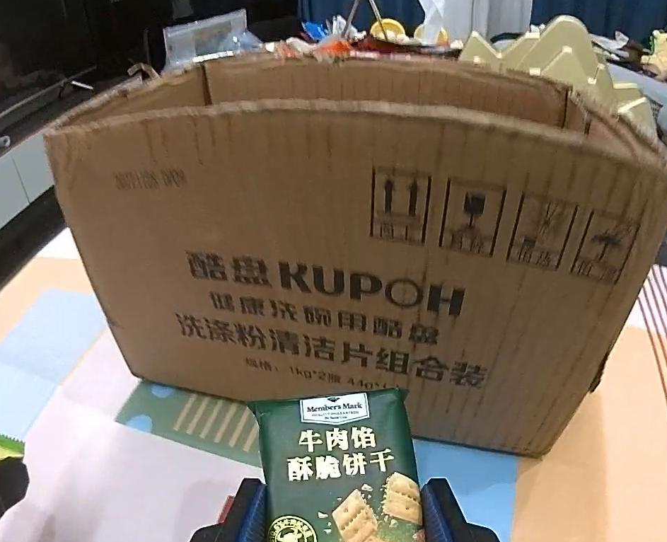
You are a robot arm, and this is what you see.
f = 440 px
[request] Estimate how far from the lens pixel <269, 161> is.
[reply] 5.1 inches.
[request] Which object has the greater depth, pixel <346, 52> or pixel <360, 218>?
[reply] Pixel <346, 52>.
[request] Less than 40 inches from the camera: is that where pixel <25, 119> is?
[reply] No.
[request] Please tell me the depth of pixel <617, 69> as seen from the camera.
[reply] 57.5 inches.
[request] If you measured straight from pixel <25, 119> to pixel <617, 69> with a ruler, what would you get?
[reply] 90.8 inches.
